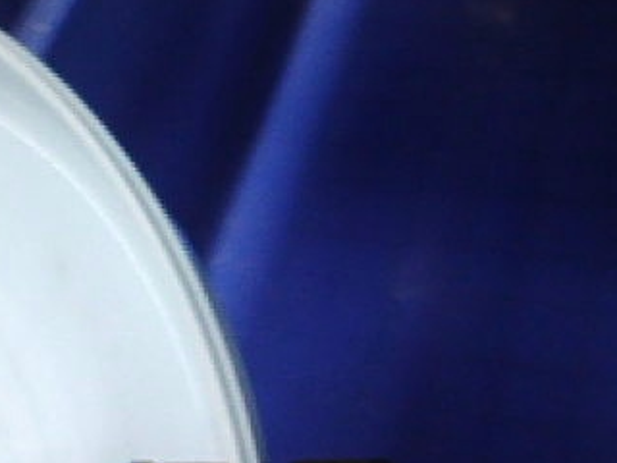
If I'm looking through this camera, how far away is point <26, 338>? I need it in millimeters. 134mm
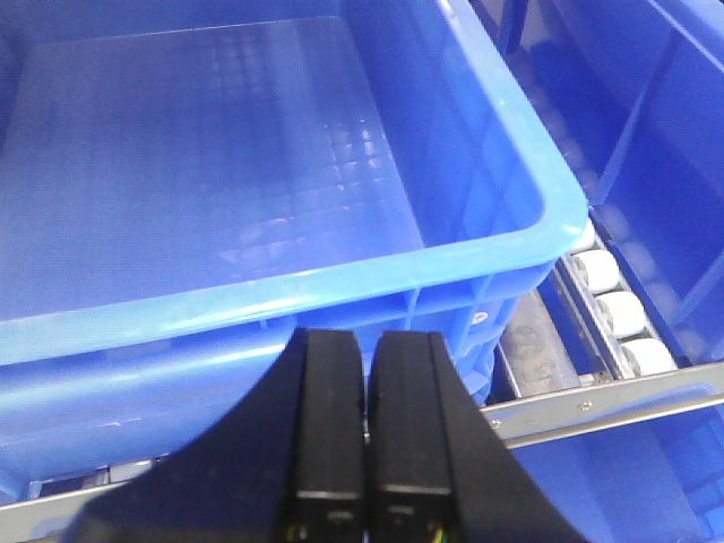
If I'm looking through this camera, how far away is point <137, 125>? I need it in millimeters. 466mm
